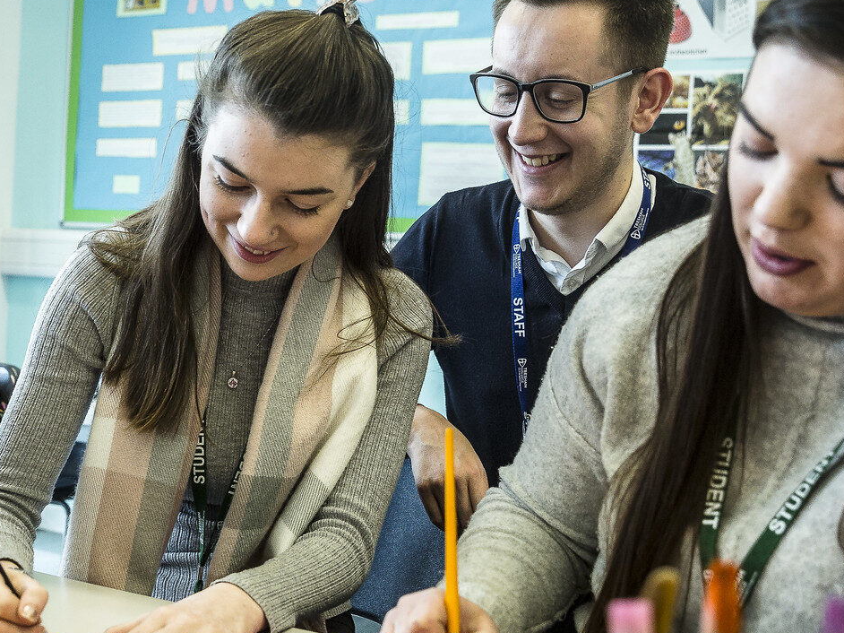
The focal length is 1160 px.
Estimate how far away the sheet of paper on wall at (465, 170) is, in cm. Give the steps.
Edges: (419, 173), (503, 173)
True size ≈ 23.4 cm
Size in the image = 503 - 419 = 84 px
Distance from the camera = focal length · true size / size in the image = 1160 · 23.4 / 84 = 323.1 cm
